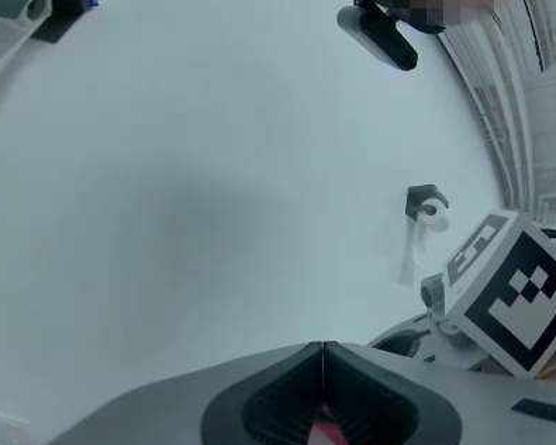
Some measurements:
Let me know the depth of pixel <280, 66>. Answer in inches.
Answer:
16.8
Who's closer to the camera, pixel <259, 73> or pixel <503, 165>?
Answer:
pixel <259, 73>
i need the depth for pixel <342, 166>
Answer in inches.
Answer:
19.6
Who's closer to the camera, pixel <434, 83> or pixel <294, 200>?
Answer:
pixel <294, 200>
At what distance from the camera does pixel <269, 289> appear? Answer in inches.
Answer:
15.2
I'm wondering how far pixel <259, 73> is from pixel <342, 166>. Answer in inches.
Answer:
11.0
